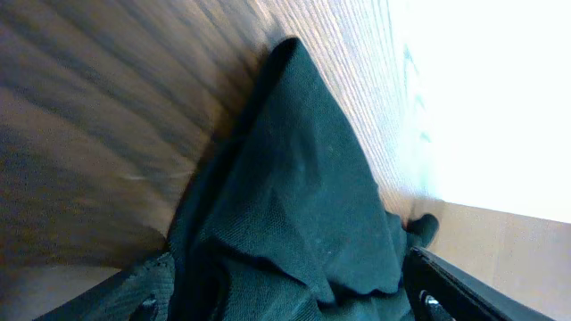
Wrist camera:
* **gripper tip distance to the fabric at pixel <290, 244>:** 3.8 cm
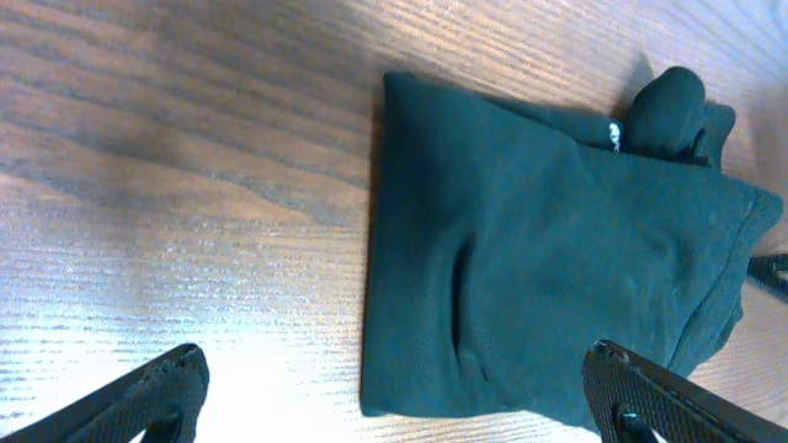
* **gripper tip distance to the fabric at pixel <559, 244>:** 15.5 cm
